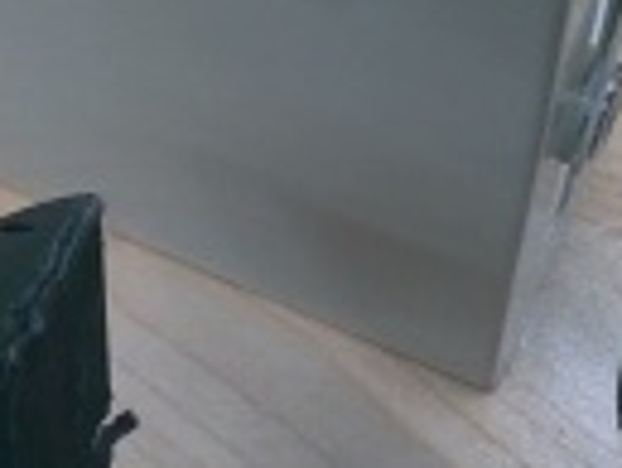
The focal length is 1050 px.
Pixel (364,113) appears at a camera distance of 0.092 metres.
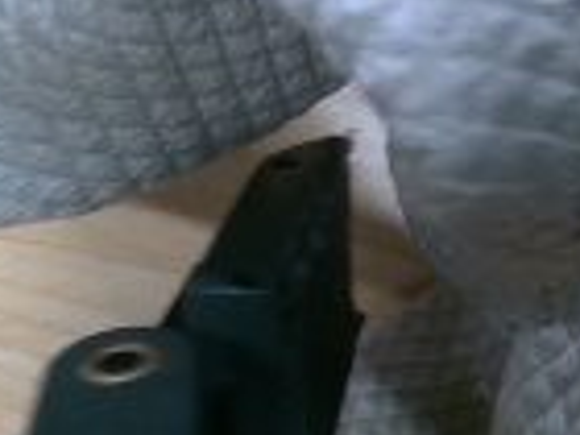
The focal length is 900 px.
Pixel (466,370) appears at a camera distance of 0.099 metres.
